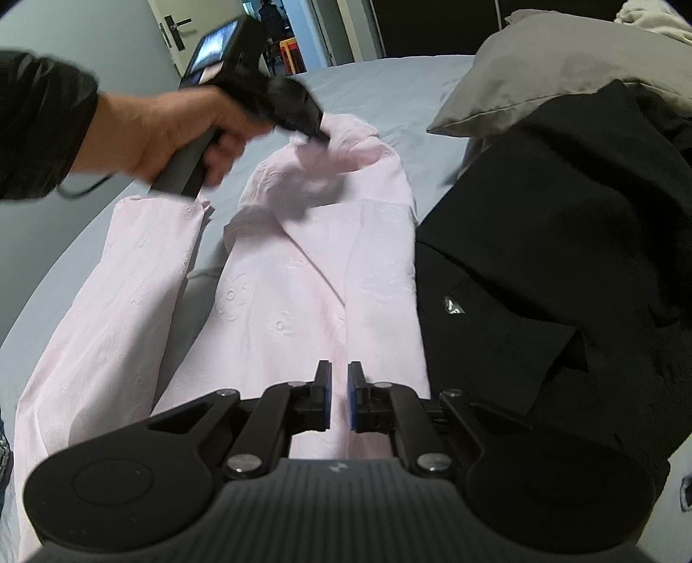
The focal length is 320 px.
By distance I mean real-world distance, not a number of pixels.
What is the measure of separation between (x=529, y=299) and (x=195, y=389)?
22.7 cm

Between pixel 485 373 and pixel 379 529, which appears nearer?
pixel 379 529

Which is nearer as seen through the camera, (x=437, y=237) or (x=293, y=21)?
(x=437, y=237)

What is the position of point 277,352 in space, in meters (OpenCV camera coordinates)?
(-0.043, 0.040, 0.204)

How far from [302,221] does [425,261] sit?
0.126m

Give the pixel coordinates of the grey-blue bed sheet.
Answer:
(389, 82)

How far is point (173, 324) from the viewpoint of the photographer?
12.00 inches

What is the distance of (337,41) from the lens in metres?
2.762

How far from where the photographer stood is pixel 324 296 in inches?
8.78

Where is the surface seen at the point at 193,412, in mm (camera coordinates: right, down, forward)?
(-41, 33, 77)

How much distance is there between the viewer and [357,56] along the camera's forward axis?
68.57 inches

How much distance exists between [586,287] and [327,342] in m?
0.160

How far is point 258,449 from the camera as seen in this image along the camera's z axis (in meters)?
0.062

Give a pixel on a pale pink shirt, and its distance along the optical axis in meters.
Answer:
(302, 277), 0.239 meters

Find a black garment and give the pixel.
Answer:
(541, 260)

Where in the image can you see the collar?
[346, 151]

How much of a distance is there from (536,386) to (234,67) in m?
0.336

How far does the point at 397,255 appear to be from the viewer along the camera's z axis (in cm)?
20.8

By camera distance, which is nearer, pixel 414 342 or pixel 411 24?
pixel 414 342

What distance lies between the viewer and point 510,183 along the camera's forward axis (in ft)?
0.580

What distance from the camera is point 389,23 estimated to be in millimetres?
1515
